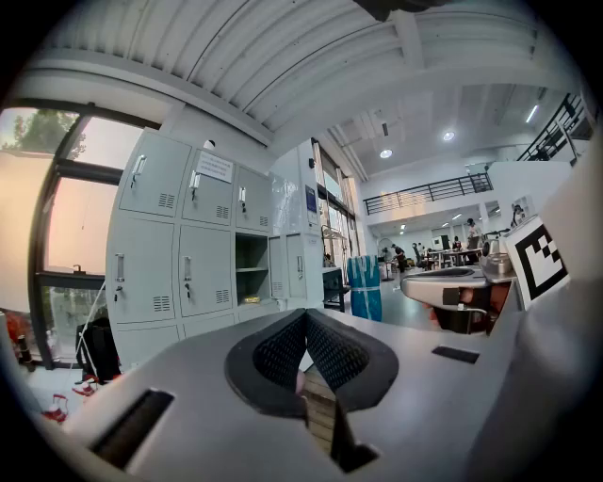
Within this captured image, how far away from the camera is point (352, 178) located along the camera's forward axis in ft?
17.231

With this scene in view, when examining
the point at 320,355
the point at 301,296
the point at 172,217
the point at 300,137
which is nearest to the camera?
the point at 320,355

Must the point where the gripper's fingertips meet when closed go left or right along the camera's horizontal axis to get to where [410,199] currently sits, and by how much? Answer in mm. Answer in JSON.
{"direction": "right", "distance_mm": 4073}

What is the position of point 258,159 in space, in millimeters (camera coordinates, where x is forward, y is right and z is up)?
(1587, -546, 1008)

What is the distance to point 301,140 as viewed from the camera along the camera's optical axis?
5.267ft

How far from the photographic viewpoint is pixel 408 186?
4.518 meters

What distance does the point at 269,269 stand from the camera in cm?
93.6

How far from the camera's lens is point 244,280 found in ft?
3.475

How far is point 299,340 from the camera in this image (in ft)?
0.293

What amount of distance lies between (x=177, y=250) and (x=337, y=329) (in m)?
0.714

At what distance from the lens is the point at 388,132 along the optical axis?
3447 millimetres

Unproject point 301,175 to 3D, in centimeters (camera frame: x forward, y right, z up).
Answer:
(223.2, -2.7, 107.8)

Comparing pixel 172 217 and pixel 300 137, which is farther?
pixel 300 137

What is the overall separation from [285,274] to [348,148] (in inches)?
188.38

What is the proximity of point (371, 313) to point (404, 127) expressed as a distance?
5.240m

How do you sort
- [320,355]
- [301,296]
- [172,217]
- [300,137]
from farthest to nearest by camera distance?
1. [300,137]
2. [301,296]
3. [172,217]
4. [320,355]

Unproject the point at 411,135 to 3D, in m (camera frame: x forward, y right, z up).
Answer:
(3.341, 3.560, 3.468)

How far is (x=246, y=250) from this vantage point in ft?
3.453

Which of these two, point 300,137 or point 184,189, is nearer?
point 184,189

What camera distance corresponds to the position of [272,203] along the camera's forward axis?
1158 mm

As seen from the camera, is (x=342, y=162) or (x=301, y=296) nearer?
(x=301, y=296)

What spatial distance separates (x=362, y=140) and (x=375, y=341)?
17.866ft

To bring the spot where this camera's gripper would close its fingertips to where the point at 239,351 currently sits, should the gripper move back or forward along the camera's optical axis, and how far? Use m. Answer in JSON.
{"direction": "back", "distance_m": 0.057}

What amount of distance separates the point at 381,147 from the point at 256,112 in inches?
183.06

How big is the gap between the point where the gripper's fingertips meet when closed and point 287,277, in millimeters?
790

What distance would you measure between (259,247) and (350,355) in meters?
0.997

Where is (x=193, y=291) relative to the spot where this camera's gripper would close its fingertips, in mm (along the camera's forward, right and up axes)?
(423, -502, -178)
